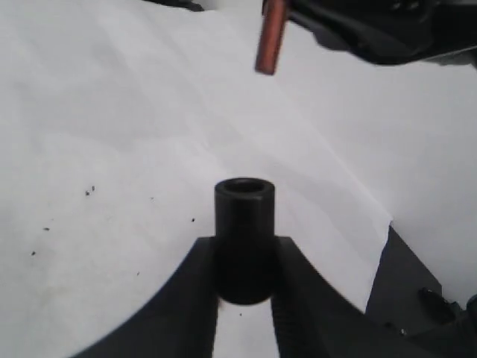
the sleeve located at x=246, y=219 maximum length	38 millimeters
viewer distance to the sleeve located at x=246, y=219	103 millimeters
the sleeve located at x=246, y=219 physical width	18 millimeters
